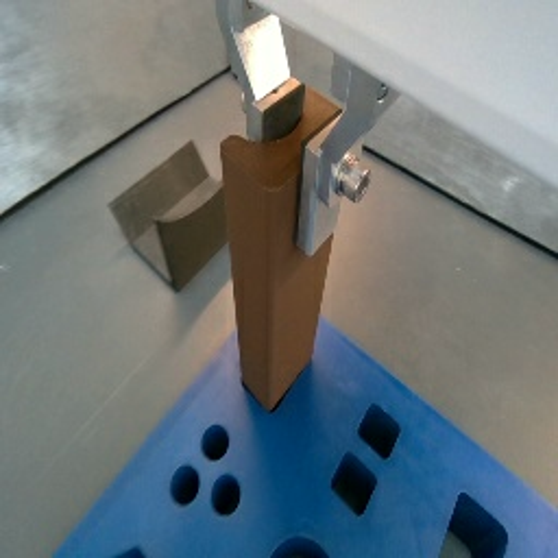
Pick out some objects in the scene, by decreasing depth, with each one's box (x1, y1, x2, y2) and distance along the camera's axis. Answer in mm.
- gray U-shaped bracket: [109, 142, 227, 290], 400 mm
- blue board with holes: [57, 323, 558, 558], 226 mm

